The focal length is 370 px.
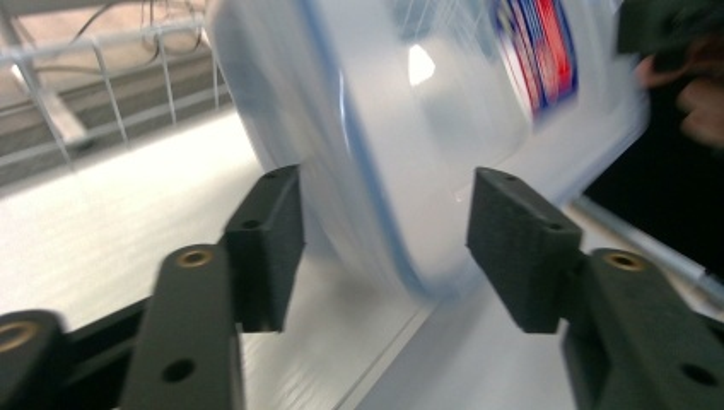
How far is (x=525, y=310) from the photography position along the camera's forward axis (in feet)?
0.262

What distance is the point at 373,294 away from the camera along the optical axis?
365 millimetres

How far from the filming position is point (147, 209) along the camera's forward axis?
1.262 feet

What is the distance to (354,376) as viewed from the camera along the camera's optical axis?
0.310 meters

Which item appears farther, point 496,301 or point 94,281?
point 496,301

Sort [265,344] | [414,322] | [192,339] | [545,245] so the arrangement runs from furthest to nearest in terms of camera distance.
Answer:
[414,322] → [265,344] → [545,245] → [192,339]

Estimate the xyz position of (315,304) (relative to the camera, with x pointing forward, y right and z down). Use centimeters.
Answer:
(34.6, -4.2, 9.4)

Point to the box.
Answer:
(444, 128)

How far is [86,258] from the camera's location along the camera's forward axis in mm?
335

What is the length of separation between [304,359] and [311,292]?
0.063 metres

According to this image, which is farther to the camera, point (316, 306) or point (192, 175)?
point (192, 175)

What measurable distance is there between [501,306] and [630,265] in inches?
14.33

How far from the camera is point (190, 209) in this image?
1.300ft

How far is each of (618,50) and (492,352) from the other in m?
0.292

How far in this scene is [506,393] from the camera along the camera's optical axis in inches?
13.48

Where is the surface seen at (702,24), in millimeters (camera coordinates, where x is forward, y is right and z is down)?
(171, 159, -83)

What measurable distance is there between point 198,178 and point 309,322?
0.713ft

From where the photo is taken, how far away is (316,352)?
1.037 feet
